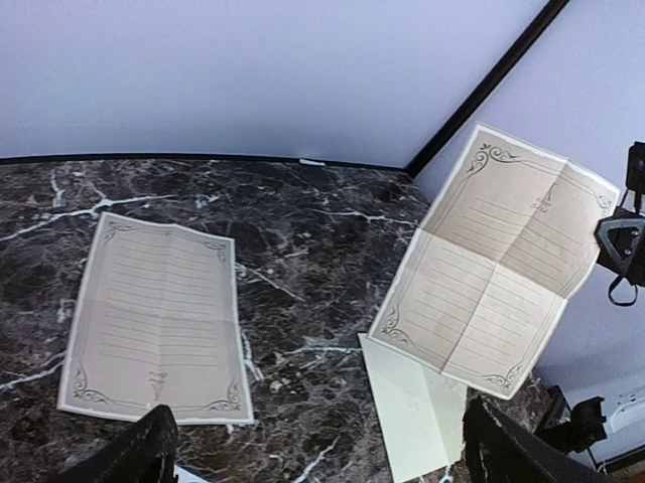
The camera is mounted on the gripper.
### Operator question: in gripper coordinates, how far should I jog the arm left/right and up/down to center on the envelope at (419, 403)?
15.0 cm to the right, then 31.0 cm down

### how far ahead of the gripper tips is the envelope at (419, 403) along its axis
25.8 cm

